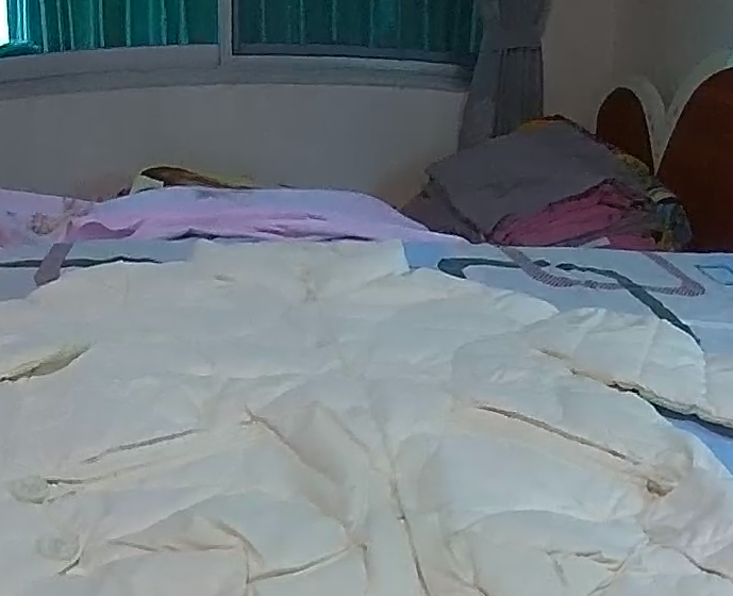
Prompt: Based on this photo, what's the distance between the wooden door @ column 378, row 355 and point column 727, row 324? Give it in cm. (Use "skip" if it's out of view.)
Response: skip

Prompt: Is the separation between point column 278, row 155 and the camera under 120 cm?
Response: No

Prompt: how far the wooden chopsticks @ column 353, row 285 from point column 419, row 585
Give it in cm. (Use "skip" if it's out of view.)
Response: skip

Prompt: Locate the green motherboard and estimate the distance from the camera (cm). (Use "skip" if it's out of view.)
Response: skip

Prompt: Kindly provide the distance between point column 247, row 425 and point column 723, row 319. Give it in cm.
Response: 62.9

